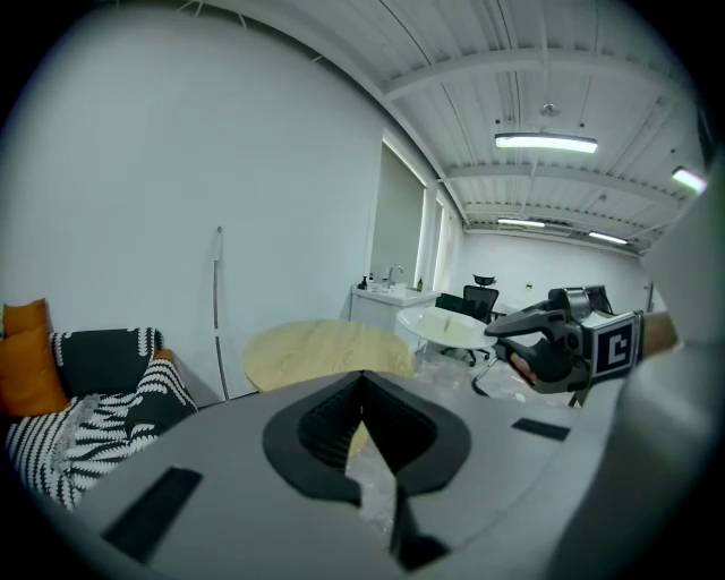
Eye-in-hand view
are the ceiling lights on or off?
switched on
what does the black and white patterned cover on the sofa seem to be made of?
woven fabric
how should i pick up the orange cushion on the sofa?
it looks soft, so grip it by an edge or corner and lift it gently.
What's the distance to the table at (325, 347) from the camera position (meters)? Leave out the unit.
0.58
